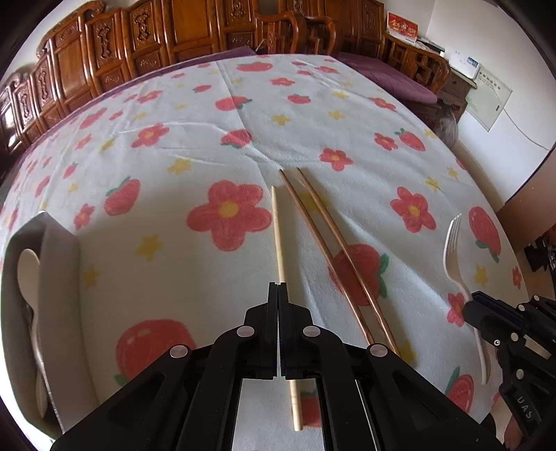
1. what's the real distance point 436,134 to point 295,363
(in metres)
1.659m
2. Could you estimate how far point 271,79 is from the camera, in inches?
12.3in
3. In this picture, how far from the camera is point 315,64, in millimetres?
382mm
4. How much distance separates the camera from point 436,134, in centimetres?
105.4cm
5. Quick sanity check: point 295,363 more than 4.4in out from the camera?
no
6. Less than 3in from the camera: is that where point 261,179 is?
no
